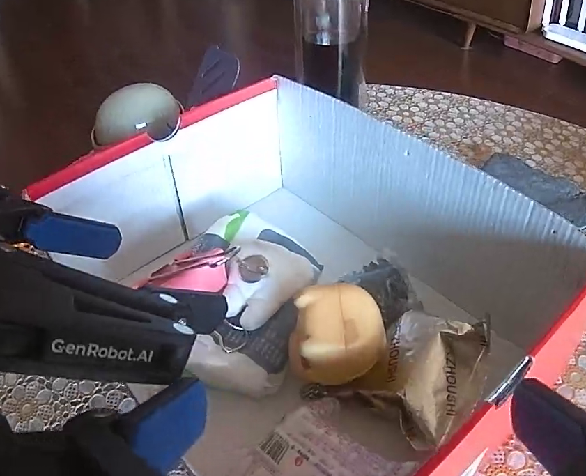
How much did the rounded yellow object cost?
I can't tell its price from the photo.
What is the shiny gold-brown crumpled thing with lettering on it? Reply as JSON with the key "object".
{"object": "wrapper"}
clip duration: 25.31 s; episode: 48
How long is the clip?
25.31 s
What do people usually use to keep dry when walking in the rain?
An umbrella or a raincoat
Point x=479, y=62 — depth, in mm? A rough figure will do. Format: JSON
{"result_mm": 1752}
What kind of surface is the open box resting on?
A table with a patterned lacy cover
